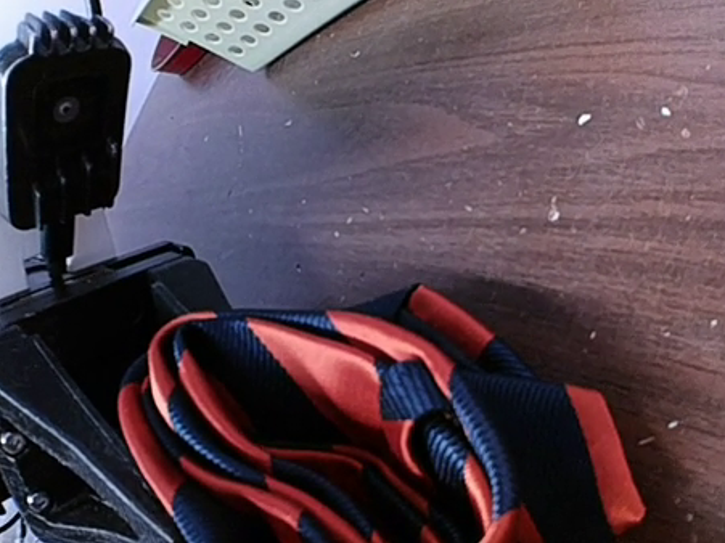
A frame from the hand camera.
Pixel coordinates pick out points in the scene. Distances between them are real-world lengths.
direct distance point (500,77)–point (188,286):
109 millimeters
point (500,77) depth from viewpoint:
148 millimeters
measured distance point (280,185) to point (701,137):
173 millimeters
